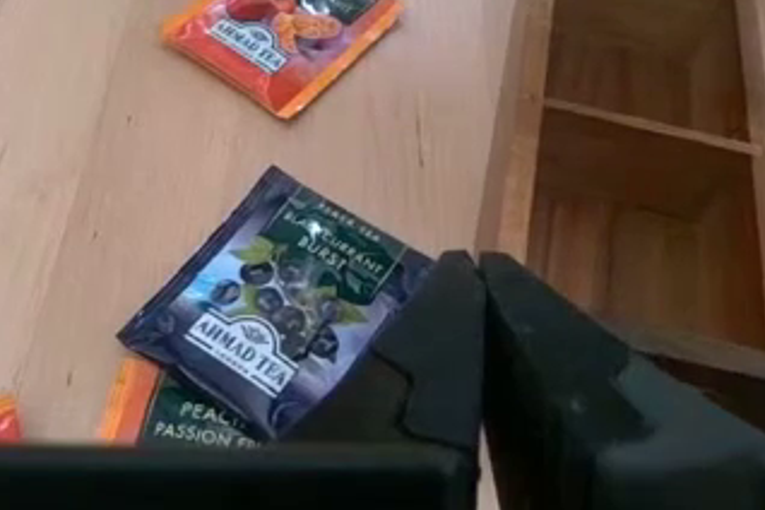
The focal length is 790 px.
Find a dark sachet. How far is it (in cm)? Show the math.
Pixel: (263, 321)
Opposite edges: (202, 388), (350, 213)
Apparent size = √((350 − 202)² + (388 − 213)²) = 229 px
Real size ≈ 7.2 cm
Depth = focal length × real size ÷ apparent size = 790 × 7.2 ÷ 229 = 24.8 cm
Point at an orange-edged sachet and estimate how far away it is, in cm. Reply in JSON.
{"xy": [289, 20], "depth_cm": 30.5}
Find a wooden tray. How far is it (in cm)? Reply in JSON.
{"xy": [631, 191], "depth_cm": 26.1}
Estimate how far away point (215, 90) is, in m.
0.287
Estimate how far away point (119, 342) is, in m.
0.227
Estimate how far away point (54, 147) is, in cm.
26.4
